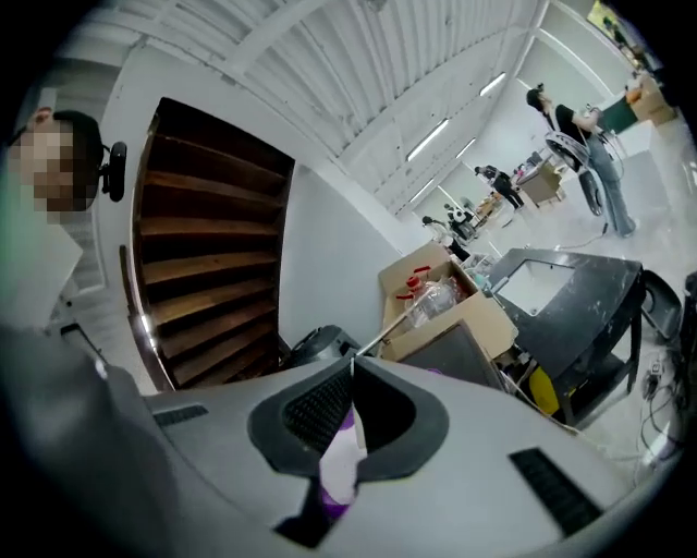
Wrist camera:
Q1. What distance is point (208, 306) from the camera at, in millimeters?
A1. 998 mm

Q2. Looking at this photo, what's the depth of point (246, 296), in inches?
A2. 54.3 in

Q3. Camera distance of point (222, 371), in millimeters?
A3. 1241 mm

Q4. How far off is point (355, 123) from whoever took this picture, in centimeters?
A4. 155.7 cm

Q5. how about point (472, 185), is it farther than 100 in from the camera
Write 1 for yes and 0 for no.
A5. 1

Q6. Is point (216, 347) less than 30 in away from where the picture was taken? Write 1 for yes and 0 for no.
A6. 0

